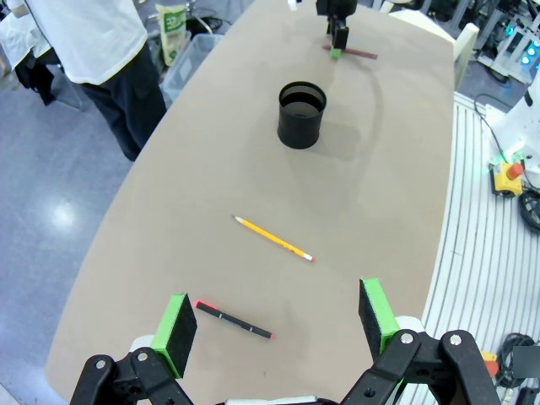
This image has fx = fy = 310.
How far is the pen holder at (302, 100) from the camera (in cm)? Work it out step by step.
Real span ≈ 12.5 cm
Opposite edges: (301, 149), (302, 82)
Span in pixels = √((302 − 301)² + (149 − 82)²) = 67 px
Depth = focal length × real span / span in pixels = 310 × 12.5 / 67 = 57.8 cm
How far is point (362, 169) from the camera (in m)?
0.561
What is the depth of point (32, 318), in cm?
130.3
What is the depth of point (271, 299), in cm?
47.8
